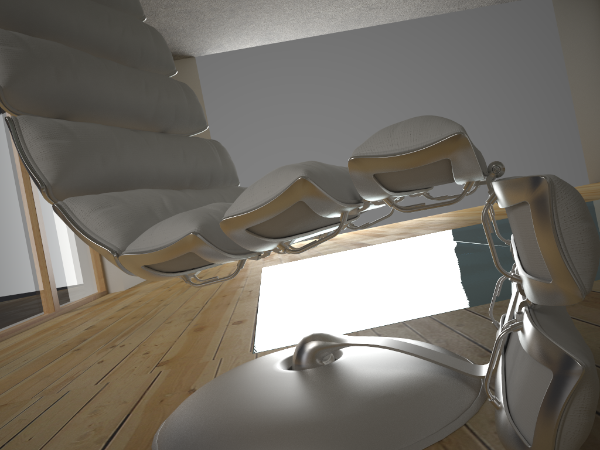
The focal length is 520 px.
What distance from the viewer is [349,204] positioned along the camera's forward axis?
2.08 feet

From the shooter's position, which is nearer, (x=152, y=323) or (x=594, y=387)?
(x=594, y=387)

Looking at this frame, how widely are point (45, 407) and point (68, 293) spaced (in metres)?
2.44

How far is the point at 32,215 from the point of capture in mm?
3091

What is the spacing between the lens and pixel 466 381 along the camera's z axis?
30.1 inches

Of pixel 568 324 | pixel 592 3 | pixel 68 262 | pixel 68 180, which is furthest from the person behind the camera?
pixel 592 3

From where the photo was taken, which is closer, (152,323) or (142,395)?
(142,395)

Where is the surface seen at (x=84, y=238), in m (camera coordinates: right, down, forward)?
(-0.28, 0.04, 0.68)

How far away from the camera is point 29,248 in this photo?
2.96 meters

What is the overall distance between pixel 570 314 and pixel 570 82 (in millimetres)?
6491

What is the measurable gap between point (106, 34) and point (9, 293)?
212 centimetres

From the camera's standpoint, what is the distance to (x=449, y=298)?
1.45 m

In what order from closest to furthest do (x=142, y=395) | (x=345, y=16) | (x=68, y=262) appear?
(x=142, y=395), (x=68, y=262), (x=345, y=16)

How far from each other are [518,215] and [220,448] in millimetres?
472

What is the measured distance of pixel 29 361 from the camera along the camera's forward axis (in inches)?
69.7

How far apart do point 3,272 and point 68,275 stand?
2.73 feet

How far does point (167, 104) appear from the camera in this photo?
1.06 metres

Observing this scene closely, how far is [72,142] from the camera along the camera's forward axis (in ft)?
2.43

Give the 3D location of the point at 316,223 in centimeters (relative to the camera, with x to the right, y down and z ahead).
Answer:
(2, 2, 70)

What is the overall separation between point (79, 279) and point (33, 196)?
0.77 metres

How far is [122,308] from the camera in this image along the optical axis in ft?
9.30

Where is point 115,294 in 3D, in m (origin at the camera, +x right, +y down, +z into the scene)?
(-1.38, 0.64, 3.89)

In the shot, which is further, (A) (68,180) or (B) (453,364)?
(B) (453,364)
